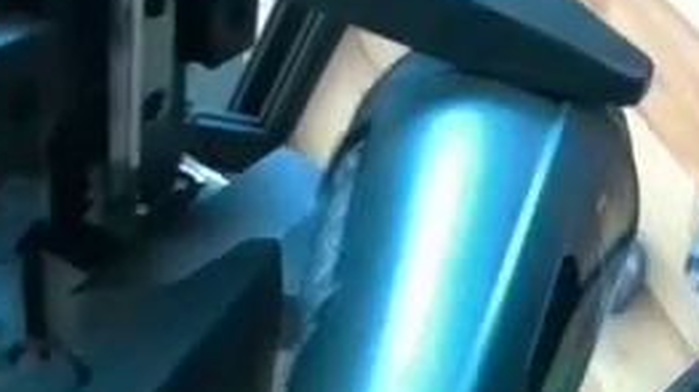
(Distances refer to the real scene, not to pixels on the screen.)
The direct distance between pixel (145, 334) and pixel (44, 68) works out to 7 cm.
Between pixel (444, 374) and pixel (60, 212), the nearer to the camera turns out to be pixel (444, 374).
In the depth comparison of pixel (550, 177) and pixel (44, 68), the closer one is pixel (550, 177).
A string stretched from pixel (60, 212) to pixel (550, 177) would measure 9 cm.
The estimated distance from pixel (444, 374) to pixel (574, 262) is 2 cm.
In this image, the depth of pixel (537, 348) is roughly 9 cm.
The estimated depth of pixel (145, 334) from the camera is 8 cm.
